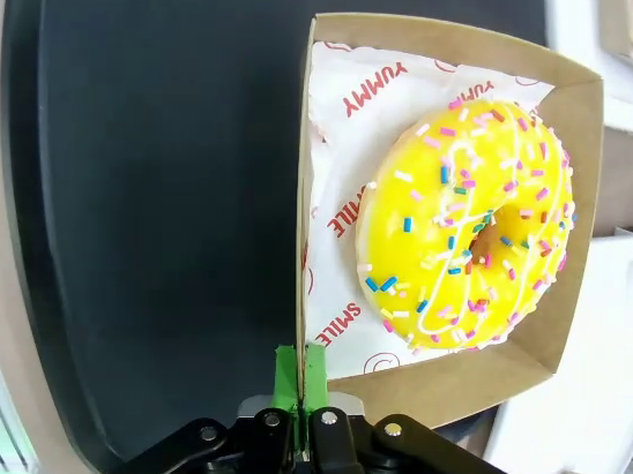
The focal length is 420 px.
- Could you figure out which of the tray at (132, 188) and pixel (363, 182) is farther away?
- The tray at (132, 188).
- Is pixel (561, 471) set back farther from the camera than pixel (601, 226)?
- Yep.
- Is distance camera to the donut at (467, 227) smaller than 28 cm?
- Yep.
